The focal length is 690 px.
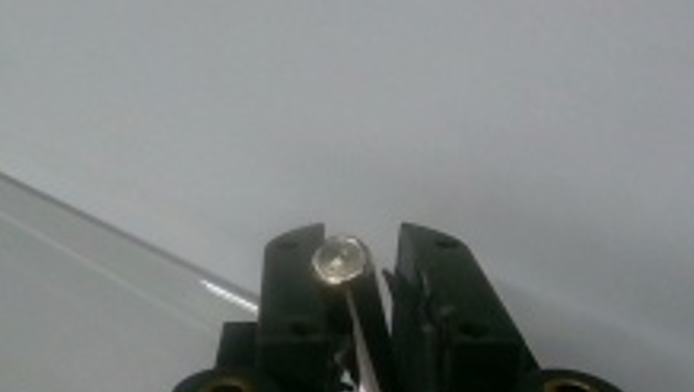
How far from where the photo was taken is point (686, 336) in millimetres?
141

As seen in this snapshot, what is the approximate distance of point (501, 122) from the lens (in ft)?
0.60

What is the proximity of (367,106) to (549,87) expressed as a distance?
0.05 meters

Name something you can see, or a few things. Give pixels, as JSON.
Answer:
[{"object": "clear-headed screw", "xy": [342, 256]}]

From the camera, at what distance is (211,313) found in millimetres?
166

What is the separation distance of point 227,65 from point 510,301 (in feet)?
0.39

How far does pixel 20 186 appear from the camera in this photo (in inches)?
8.20

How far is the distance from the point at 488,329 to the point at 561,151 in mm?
107

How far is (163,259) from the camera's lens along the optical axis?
0.18 metres

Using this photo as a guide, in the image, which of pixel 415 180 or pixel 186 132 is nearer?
pixel 415 180

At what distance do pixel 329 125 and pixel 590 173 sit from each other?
0.227ft

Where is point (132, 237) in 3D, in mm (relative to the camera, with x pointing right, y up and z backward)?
(-59, -11, -186)

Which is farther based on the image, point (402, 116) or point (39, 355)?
point (402, 116)

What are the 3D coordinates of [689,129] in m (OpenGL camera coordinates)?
(0.080, 0.015, -0.171)

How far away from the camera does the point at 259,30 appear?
0.23 meters

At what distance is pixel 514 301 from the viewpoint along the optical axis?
153 millimetres

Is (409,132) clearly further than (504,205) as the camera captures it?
Yes

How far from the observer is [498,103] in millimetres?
188
